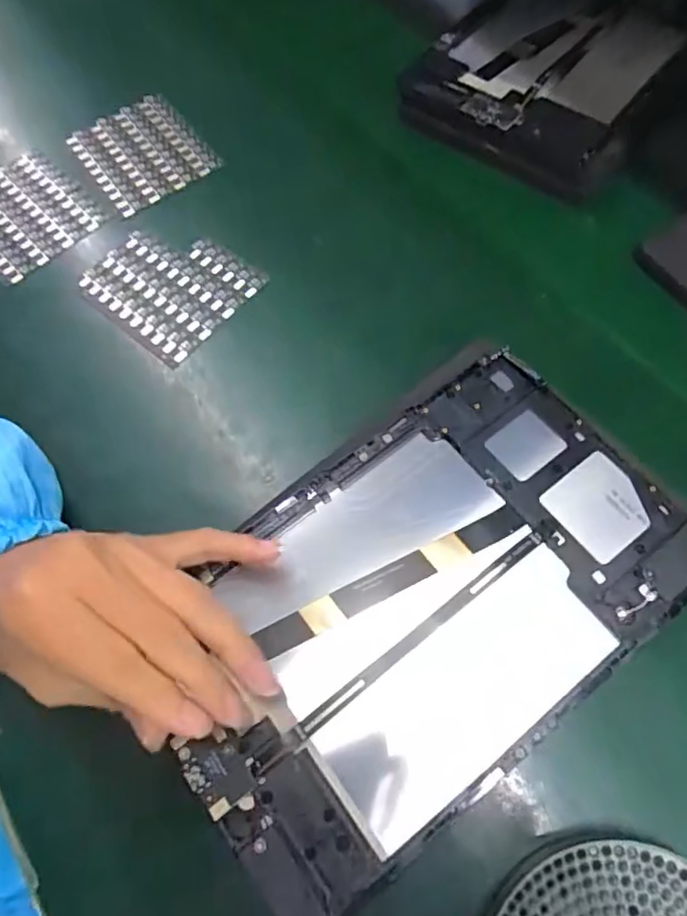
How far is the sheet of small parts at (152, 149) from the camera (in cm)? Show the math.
Opposite edges: (93, 180), (191, 127)
Actual span ≈ 8.0 cm
Span in the image = sqrt((191 - 93)^2 + (180 - 127)^2) = 111 px
Focal length ≈ 600 px
Depth = focal length * actual span / span in the image = 600 * 8.0 / 111 = 43.2 cm
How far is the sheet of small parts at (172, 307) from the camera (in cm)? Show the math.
Opposite edges: (129, 334), (219, 244)
Actual span ≈ 8.0 cm
Span in the image = sqrt((219 - 129)^2 + (334 - 244)^2) = 127 px
Depth = focal length * actual span / span in the image = 600 * 8.0 / 127 = 37.8 cm
